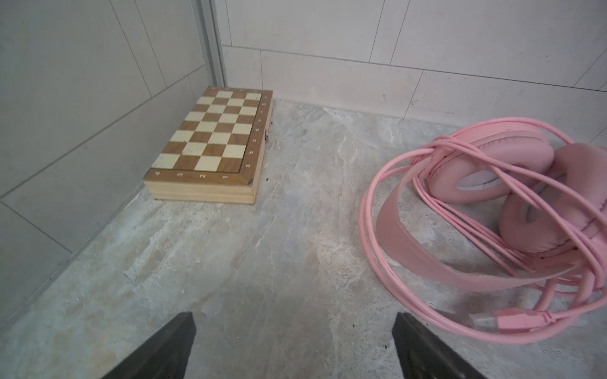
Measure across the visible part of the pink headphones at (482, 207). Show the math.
Real span ≈ 18.6 cm
Endpoints: (482, 122), (482, 340)
Span in the image = 340 − 122 = 218 px
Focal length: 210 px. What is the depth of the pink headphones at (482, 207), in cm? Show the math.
Distance = focal length × real span ÷ span in the image = 210 × 18.6 ÷ 218 = 17.9 cm
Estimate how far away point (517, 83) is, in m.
0.366
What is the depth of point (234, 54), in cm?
43.7
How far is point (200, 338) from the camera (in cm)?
16.7
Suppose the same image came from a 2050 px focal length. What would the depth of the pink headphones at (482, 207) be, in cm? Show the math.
Distance = focal length × real span ÷ span in the image = 2050 × 18.6 ÷ 218 = 174.9 cm
